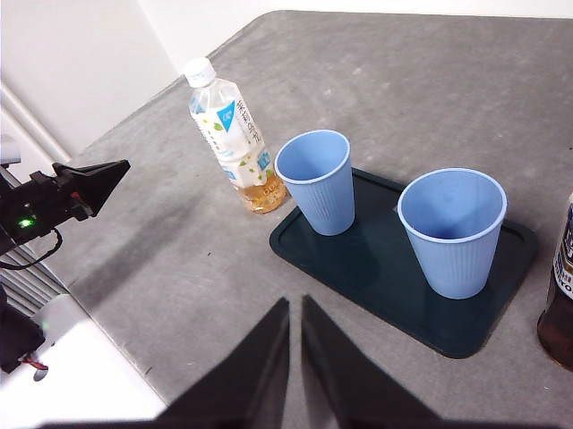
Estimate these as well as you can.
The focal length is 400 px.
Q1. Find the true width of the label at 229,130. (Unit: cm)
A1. 5.7 cm

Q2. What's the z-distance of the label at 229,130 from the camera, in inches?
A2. 17.1 in

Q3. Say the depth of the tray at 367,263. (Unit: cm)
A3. 44.0 cm

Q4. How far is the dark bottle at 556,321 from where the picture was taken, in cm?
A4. 29.7 cm

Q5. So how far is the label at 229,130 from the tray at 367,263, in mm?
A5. 208 mm

